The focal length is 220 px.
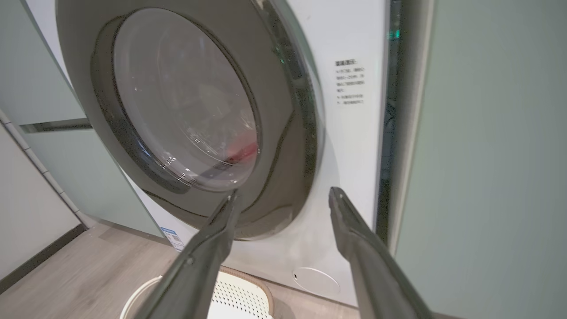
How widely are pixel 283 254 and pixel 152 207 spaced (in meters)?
0.393

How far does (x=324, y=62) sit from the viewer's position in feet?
0.759

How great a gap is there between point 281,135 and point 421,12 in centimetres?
18.8

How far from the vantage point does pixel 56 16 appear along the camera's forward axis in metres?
0.312

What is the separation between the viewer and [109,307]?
2.089ft

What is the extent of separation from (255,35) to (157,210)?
56.1cm

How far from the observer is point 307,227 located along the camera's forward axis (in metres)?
0.391

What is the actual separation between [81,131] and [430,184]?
2.481 ft

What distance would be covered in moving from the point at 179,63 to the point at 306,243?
384mm

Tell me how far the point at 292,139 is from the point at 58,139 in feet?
2.557

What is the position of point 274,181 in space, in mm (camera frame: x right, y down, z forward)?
(-12, 32, 325)

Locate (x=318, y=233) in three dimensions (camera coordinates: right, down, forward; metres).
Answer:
(0.064, 0.132, 0.390)

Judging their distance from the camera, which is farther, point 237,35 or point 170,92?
point 170,92

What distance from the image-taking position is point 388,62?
220 millimetres

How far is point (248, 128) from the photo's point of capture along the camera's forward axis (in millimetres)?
342

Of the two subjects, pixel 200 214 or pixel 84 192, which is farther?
pixel 84 192

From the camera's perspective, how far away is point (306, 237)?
409mm

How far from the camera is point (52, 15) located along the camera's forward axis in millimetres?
357

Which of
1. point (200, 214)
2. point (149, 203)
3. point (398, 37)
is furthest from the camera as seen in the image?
point (149, 203)

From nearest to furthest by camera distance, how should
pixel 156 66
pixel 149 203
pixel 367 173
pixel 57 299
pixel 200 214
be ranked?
pixel 367 173 → pixel 156 66 → pixel 200 214 → pixel 149 203 → pixel 57 299

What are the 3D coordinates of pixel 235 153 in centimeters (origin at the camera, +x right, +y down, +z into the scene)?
(-8.4, -1.2, 39.0)

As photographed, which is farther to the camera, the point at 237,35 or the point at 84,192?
the point at 84,192

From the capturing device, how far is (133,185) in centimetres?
57.7
